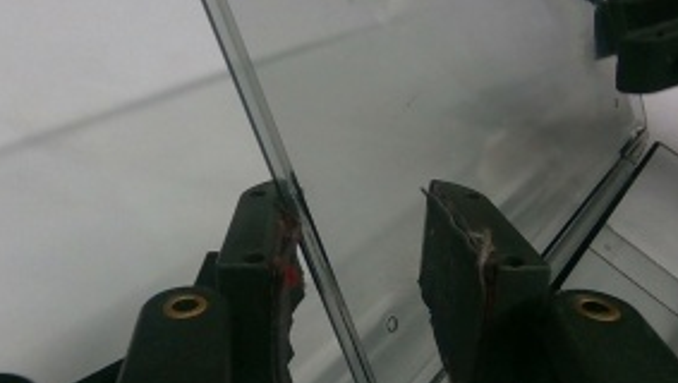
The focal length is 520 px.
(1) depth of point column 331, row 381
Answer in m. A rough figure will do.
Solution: Approximately 0.15 meters.
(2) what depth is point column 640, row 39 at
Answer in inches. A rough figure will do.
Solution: That's 7 inches.
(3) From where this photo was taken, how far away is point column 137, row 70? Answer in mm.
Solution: Close to 219 millimeters.
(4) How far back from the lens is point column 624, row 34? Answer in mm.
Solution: 210 millimeters, roughly.
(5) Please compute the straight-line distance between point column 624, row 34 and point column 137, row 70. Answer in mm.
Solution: Around 198 millimeters, point to point.
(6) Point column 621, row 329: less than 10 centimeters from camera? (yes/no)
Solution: yes
